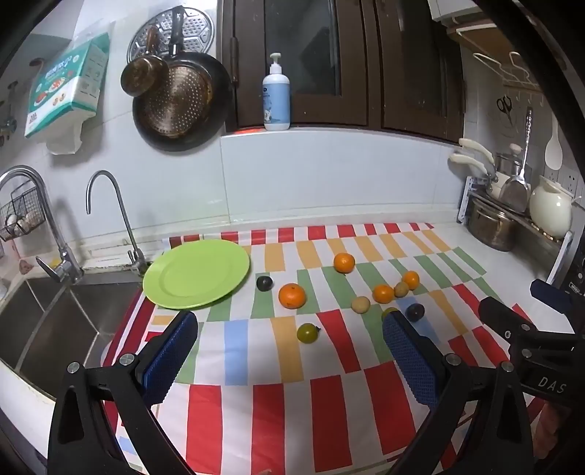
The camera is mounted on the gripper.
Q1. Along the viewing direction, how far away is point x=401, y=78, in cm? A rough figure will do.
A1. approx. 44 cm

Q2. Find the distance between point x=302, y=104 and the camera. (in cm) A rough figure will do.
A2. approx. 47 cm

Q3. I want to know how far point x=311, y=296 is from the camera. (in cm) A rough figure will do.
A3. approx. 36 cm

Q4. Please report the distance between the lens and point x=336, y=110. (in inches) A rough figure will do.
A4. approx. 19 in

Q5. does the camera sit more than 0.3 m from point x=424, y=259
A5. yes

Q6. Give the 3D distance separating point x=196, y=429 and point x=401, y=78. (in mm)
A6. approx. 841 mm

